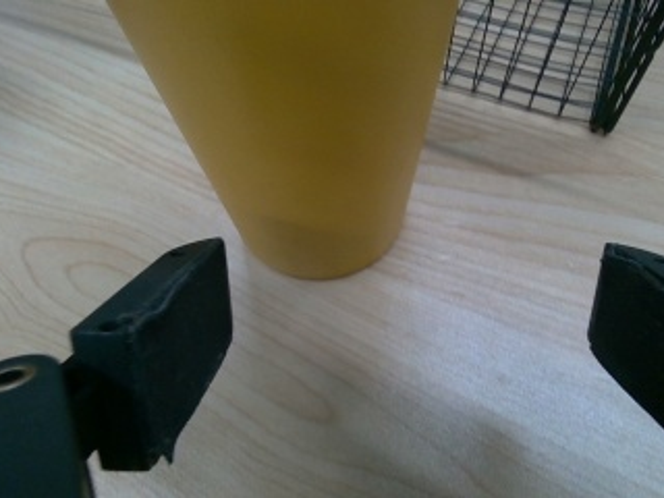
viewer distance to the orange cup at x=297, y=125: 9.2 cm
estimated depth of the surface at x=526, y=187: 16.7 cm
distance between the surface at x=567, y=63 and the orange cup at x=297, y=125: 18.1 cm
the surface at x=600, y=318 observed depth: 8.4 cm
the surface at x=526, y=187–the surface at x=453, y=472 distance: 10.6 cm
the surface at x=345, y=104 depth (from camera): 8.9 cm
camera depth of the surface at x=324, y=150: 9.9 cm
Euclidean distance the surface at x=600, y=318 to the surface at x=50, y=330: 15.4 cm
